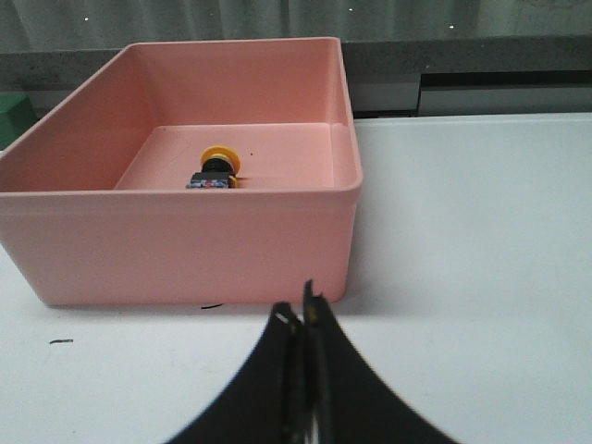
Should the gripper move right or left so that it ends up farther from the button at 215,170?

right

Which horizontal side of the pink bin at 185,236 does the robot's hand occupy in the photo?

right

